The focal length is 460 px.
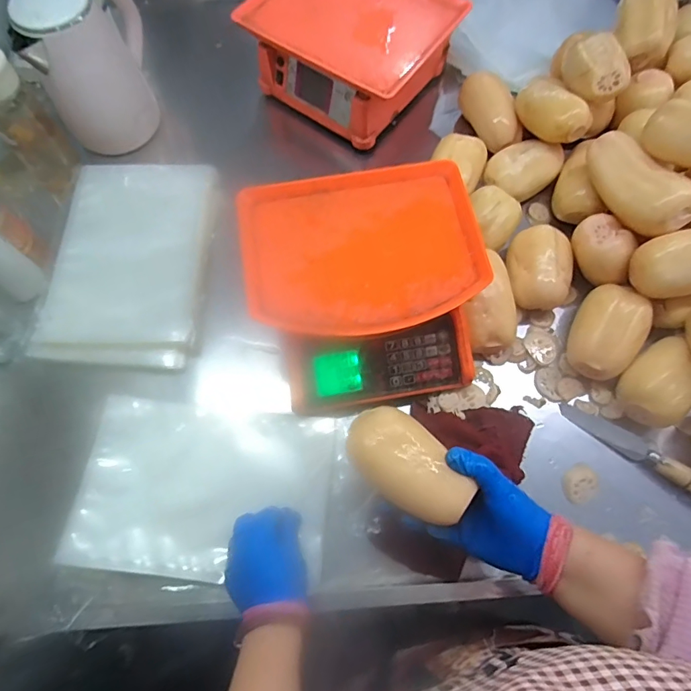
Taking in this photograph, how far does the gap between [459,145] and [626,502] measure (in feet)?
1.749

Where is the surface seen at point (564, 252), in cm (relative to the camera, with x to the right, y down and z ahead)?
(29.2, -12.4, 60.9)

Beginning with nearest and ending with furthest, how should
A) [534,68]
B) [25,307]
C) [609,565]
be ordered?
[609,565] → [25,307] → [534,68]

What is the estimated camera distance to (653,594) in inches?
13.91

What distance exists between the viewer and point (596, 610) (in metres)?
0.377

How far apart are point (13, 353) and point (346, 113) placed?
0.597m

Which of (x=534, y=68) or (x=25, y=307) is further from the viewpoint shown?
(x=534, y=68)

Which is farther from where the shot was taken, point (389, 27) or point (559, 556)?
point (389, 27)

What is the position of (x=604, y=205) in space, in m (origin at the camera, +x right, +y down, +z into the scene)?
(0.352, -0.190, 0.621)

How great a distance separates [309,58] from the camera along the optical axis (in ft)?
2.205

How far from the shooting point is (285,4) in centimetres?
70.3

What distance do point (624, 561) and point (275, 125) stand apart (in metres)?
0.839

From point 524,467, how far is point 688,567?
0.219 m

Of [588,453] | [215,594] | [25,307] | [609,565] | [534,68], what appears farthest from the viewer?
[534,68]

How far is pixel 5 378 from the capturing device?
0.616 meters

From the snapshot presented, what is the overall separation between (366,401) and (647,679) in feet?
1.255

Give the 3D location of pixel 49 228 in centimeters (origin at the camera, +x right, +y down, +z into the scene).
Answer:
(-48.5, -19.2, 74.8)

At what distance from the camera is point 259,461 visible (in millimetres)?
566

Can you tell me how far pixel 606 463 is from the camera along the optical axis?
56.8 cm

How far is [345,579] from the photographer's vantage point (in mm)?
526

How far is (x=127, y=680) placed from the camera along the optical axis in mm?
634

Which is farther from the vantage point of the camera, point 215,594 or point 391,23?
point 391,23

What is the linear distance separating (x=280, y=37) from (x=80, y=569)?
2.490 feet
